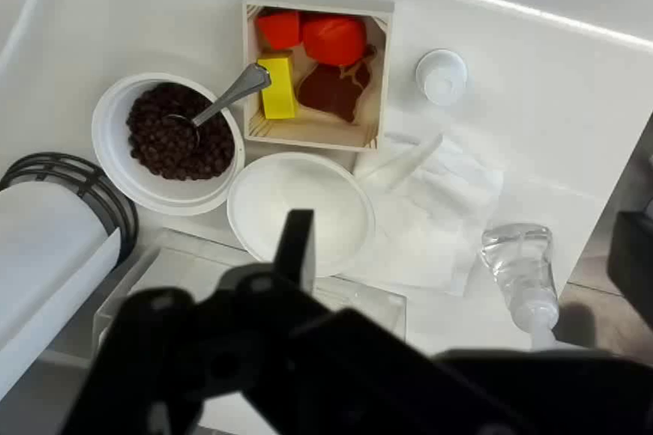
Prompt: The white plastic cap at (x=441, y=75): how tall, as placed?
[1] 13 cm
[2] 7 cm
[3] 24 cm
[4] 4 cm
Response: 4

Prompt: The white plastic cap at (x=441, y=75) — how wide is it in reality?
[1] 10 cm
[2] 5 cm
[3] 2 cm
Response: 2

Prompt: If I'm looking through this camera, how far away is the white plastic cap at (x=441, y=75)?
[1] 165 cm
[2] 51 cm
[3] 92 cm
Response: 2

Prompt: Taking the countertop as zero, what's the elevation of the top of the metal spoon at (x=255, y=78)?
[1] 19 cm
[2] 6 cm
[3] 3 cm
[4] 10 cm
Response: 2

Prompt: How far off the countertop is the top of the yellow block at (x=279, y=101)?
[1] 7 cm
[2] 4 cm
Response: 2

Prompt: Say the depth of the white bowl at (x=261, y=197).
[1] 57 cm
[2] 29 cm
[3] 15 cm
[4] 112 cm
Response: 1

